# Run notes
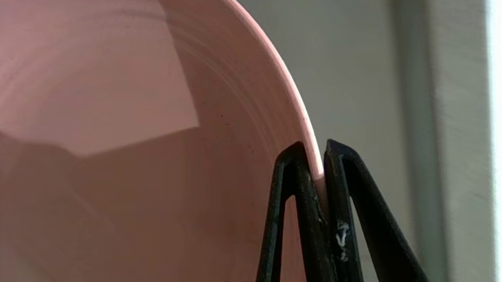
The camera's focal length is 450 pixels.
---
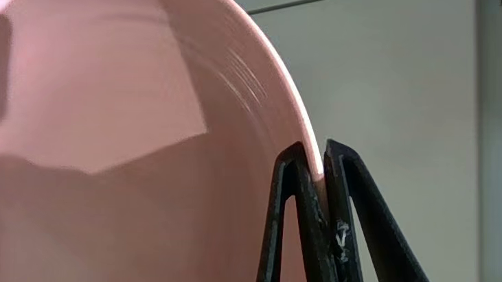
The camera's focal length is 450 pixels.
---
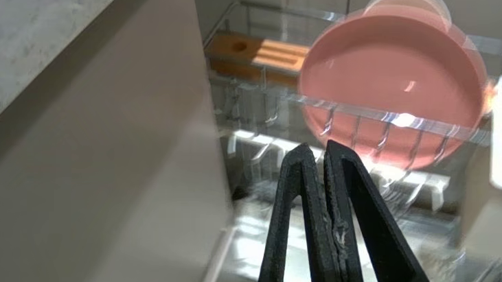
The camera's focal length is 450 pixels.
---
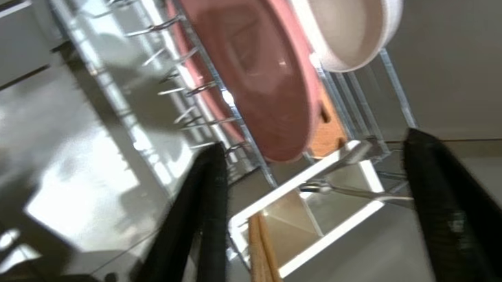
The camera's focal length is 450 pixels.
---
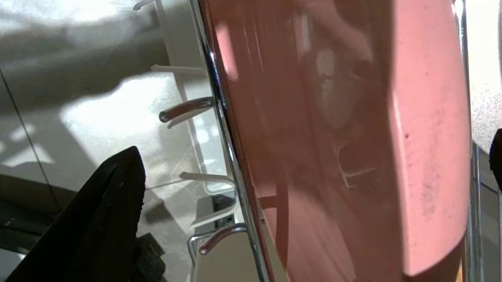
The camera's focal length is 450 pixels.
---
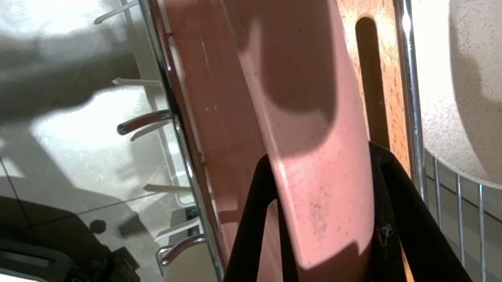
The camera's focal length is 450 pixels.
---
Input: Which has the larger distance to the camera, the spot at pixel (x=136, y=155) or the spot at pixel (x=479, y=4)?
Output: The spot at pixel (x=136, y=155).
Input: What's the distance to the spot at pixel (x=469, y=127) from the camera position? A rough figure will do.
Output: 21 centimeters.
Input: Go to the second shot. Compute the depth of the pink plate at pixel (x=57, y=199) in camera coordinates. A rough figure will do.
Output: 19 centimeters.
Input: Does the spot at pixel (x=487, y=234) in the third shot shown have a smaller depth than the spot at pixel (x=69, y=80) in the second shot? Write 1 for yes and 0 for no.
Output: 0
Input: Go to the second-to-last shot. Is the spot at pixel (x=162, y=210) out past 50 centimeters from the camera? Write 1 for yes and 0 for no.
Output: 1
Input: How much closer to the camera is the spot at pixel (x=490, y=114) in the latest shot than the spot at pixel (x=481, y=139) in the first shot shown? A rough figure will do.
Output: 10 centimeters.
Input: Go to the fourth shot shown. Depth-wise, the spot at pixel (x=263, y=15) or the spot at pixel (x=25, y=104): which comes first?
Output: The spot at pixel (x=263, y=15).
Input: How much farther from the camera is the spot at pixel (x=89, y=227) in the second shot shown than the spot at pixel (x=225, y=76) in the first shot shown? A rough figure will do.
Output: 4 centimeters.
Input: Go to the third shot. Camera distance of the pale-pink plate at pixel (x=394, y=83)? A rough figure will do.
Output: 50 centimeters.
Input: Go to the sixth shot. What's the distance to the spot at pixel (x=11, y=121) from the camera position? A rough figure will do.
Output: 73 centimeters.
